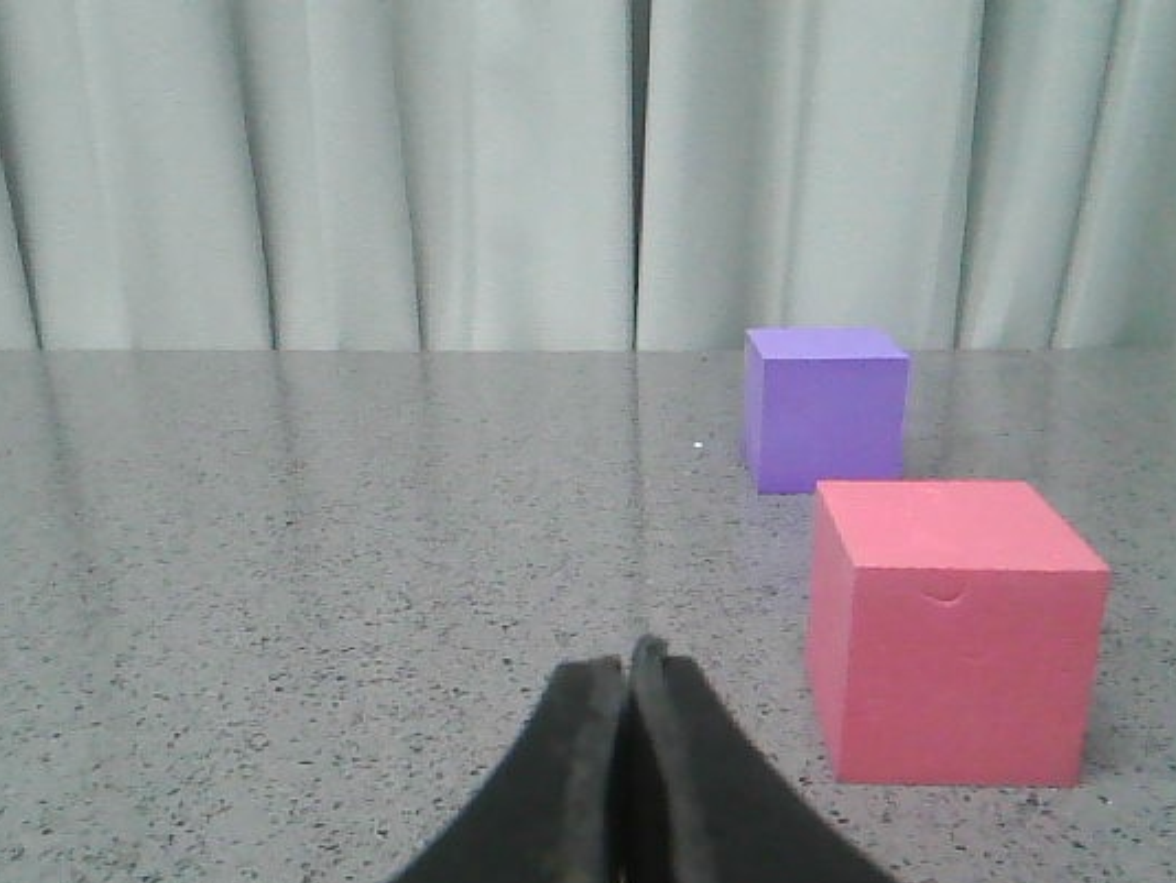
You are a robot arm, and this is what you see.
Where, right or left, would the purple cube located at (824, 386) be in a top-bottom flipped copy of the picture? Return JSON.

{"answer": "right"}

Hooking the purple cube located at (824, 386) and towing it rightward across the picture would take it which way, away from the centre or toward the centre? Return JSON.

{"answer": "away from the centre"}

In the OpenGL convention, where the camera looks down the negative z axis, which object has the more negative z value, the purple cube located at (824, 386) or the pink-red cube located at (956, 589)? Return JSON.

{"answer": "the purple cube"}

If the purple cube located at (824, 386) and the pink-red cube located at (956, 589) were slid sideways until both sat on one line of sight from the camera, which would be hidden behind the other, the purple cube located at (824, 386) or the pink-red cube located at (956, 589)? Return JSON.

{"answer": "the purple cube"}

